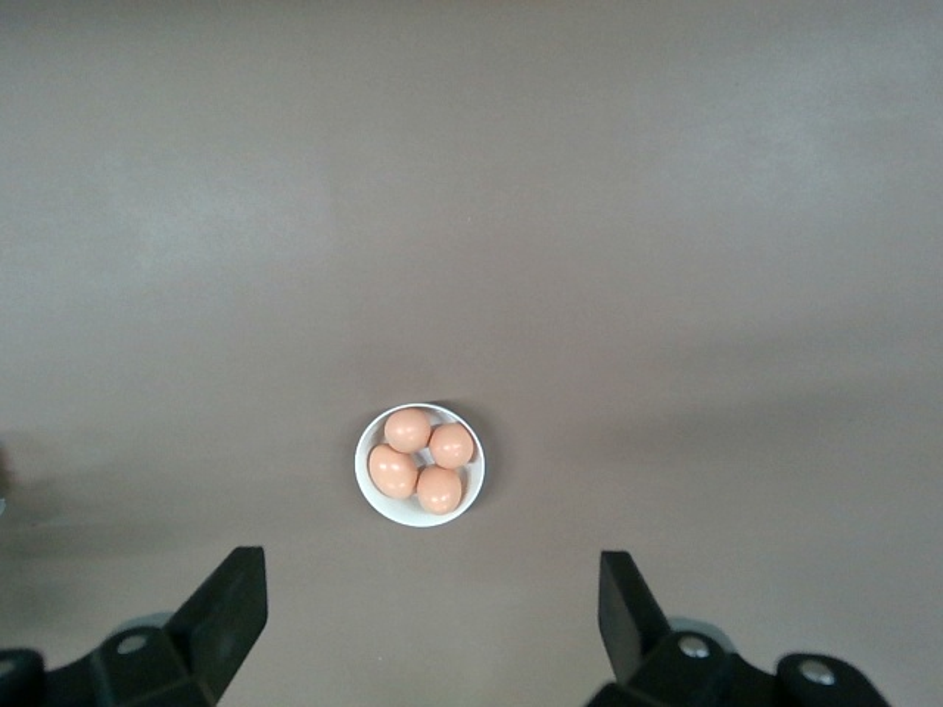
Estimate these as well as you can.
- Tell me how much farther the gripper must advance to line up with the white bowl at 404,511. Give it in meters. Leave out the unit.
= 0.360
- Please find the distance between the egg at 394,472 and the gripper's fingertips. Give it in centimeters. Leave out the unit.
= 36.5
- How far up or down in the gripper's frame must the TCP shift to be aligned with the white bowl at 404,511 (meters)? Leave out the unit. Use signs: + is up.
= -0.129
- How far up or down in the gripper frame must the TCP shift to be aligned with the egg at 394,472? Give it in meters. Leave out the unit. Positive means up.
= -0.087
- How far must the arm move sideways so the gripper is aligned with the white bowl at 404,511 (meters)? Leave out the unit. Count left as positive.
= 0.052
